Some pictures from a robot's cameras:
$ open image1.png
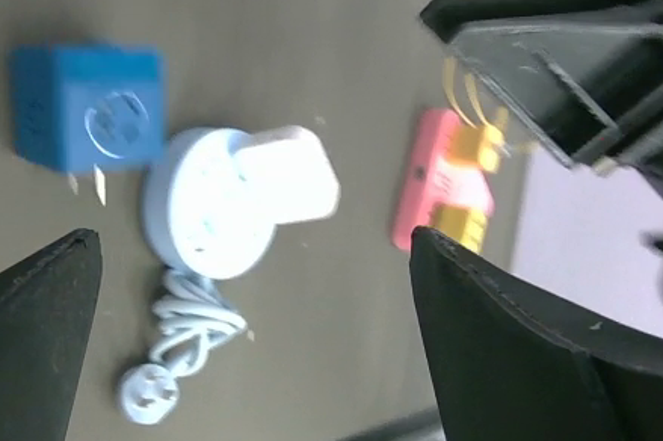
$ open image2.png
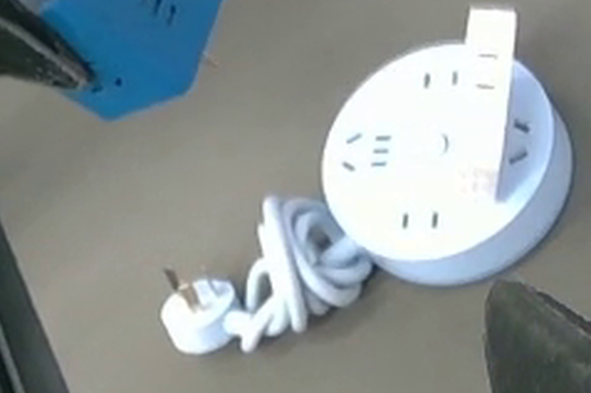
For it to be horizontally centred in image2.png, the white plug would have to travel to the right.
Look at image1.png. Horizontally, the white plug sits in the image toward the left.
